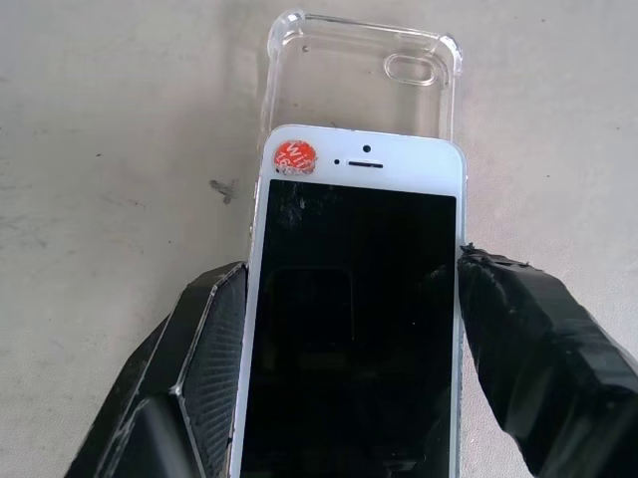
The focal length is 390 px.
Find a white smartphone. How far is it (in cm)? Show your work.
Position in the image: (349, 392)
Edge pixels: (247, 301), (458, 307)
Size in pixels = sqrt((458 - 247)**2 + (307 - 301)**2) = 211 px
Physical size ~ 5.2 cm
Depth = focal length * physical size / size in pixels = 390 * 5.2 / 211 = 9.6 cm
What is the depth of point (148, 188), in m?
0.109
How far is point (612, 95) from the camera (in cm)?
12.6
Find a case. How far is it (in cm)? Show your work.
Position in the image: (340, 74)
Edge pixels: (268, 76), (453, 91)
Size in pixels = sqrt((453 - 268)**2 + (91 - 76)**2) = 186 px
Physical size ~ 5.6 cm
Depth = focal length * physical size / size in pixels = 390 * 5.6 / 186 = 11.7 cm
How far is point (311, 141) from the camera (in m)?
0.103
